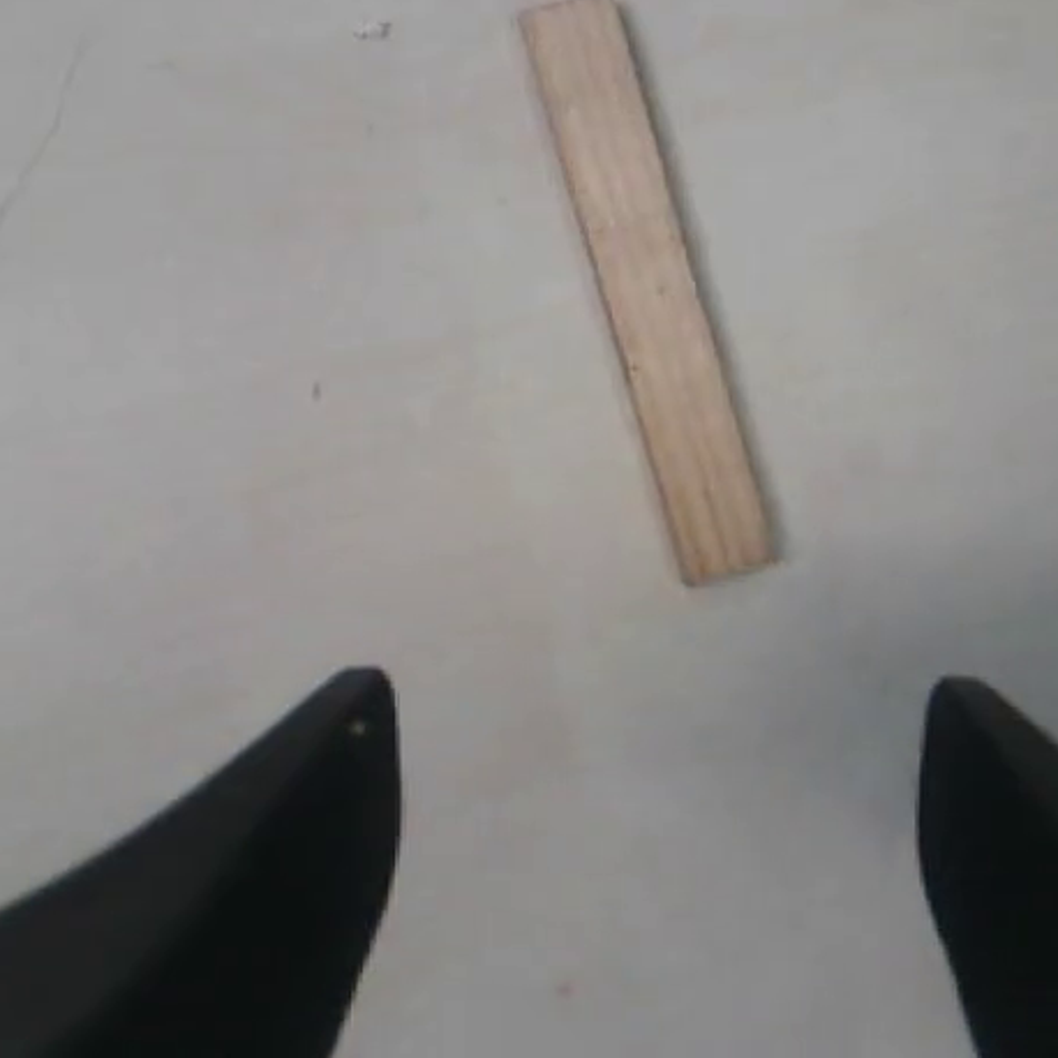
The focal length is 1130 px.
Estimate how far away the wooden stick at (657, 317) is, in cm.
21.3
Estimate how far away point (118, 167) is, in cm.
19.9
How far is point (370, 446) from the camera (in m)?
0.206
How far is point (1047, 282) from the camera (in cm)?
23.1
